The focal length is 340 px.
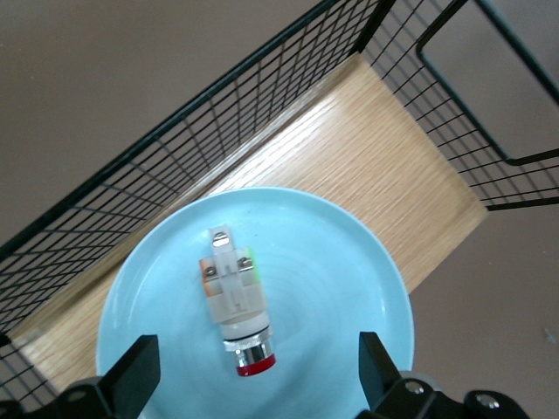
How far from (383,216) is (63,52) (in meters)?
0.379

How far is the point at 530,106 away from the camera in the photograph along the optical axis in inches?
17.74

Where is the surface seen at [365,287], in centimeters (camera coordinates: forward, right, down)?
(22.0, 5.4, 4.8)

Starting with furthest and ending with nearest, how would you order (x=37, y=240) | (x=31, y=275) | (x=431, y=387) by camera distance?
(x=31, y=275), (x=37, y=240), (x=431, y=387)

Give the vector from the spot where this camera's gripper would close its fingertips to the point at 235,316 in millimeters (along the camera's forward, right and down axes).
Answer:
(20, -15, -6)

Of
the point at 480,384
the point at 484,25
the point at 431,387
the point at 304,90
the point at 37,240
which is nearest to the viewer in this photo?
the point at 431,387

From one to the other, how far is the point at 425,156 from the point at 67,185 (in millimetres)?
351

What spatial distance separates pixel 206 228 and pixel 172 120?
0.308 feet

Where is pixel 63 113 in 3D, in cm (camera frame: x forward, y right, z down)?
(36.1, -23.5, -10.7)

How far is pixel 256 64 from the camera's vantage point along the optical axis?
0.133 m

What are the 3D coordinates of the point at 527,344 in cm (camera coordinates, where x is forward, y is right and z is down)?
(42.2, 30.9, 16.5)

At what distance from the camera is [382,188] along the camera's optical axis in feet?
0.762

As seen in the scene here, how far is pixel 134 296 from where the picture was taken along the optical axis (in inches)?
7.72

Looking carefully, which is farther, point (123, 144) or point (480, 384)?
point (480, 384)

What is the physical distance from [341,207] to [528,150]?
0.375 metres

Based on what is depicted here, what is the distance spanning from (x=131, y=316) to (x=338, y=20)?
0.194 metres

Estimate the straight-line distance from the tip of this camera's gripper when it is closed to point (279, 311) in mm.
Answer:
51

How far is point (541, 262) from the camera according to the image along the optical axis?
1.422ft

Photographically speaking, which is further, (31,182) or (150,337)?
(31,182)

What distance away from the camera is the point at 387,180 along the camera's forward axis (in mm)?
233

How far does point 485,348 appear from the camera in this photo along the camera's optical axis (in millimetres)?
414

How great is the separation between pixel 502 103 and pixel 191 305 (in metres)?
0.469

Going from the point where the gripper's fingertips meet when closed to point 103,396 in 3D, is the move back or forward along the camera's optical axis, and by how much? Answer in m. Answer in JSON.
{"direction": "back", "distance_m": 0.059}

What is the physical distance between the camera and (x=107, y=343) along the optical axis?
0.186m

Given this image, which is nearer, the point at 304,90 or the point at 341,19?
the point at 341,19

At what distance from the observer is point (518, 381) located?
0.417 meters

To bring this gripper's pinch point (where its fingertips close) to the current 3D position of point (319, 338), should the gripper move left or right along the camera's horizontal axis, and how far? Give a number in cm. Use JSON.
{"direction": "right", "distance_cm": 3.4}
